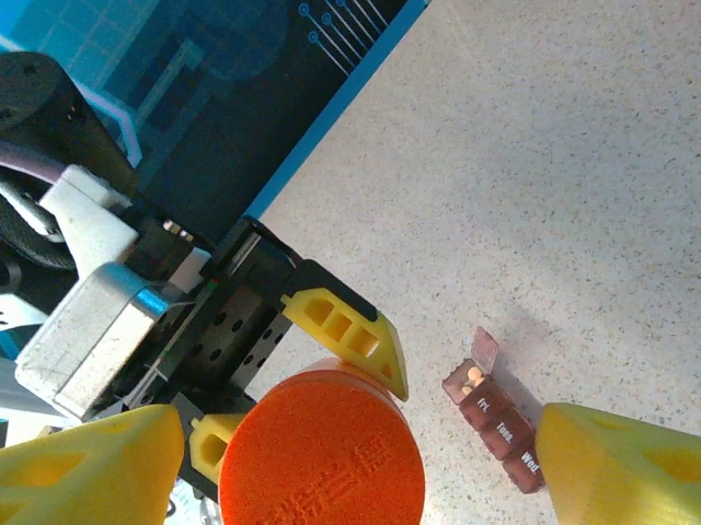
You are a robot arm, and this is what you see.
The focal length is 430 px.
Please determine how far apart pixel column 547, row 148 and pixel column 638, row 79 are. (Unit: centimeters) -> About 10.2 centimeters.
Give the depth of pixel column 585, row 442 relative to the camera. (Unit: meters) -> About 0.076 meters.
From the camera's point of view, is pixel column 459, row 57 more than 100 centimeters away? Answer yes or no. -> No.
